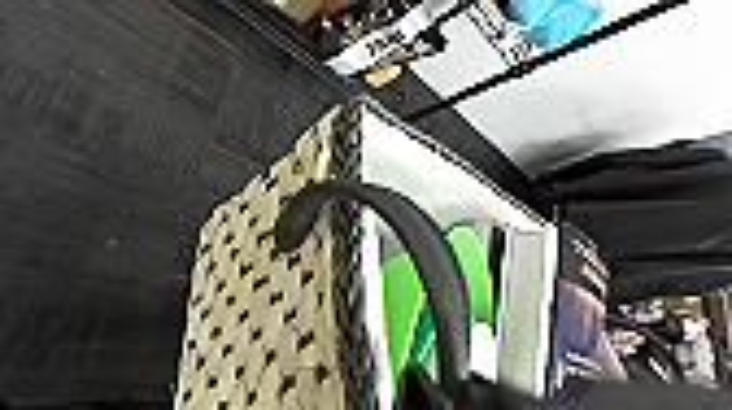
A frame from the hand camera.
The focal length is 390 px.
As the crow flies, the surface at <668, 281> to the surface at <577, 154> is 80 centimeters.
The picture puts the surface at <54, 215> at a depth of 71 centimeters.
The surface at <437, 76> lies at roughly 158 centimeters from the camera.
Of the pair the surface at <716, 316> and the surface at <577, 154>, the one farther out is the surface at <577, 154>.
Depth comparison of the surface at <119, 19> and the surface at <681, 80>: the farther is the surface at <681, 80>.
Looking through the camera, the surface at <668, 281> is about 129 centimeters away.
The surface at <716, 316> and the surface at <54, 215> sit about 210 centimeters from each other.
